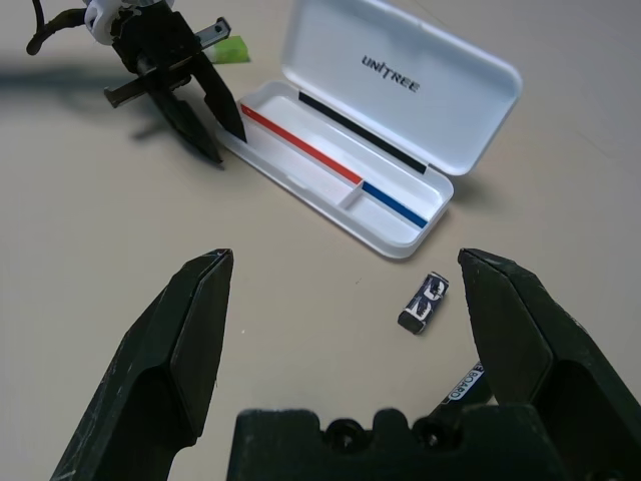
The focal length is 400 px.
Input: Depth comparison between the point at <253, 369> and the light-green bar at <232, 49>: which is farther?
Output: light-green bar at <232, 49>
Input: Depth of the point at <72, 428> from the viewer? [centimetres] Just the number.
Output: 18.9
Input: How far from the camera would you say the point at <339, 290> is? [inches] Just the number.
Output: 10.4
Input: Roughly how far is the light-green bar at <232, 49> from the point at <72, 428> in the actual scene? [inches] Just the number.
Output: 14.2
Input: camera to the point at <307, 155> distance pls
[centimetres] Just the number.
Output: 33.5
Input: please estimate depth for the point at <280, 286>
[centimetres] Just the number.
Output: 25.8
